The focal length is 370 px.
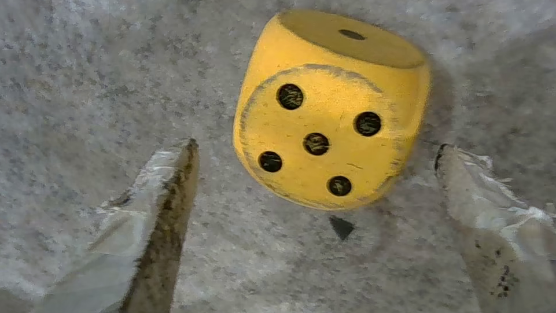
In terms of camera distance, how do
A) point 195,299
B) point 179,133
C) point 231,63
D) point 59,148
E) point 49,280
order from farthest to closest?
point 49,280
point 195,299
point 59,148
point 179,133
point 231,63

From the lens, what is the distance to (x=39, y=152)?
20.5 centimetres

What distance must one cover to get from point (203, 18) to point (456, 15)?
0.300 ft

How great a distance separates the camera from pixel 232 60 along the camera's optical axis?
0.500 ft

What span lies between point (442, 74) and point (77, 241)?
23.0cm

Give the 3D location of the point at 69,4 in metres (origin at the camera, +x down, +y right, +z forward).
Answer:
(-0.063, -0.086, 0.158)

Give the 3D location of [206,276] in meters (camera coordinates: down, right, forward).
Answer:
(0.073, -0.044, 0.222)

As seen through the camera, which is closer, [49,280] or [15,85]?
[15,85]

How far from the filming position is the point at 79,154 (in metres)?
0.199

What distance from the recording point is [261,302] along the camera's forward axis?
0.221m

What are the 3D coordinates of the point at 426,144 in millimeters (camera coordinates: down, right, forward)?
(-5, 60, 149)

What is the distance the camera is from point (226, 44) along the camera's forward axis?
5.90 inches

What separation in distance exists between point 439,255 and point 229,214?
10.5 centimetres

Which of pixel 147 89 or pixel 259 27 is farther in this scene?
pixel 147 89

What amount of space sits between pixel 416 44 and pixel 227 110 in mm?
80

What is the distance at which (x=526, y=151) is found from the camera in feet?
0.461

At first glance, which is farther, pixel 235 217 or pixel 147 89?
pixel 235 217

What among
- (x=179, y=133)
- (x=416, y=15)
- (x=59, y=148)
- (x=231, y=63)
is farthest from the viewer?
(x=59, y=148)

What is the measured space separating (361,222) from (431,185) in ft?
0.121

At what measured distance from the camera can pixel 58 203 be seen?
0.729 feet

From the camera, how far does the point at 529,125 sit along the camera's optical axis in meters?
0.136

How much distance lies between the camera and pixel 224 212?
193 mm

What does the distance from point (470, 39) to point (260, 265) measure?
0.491ft
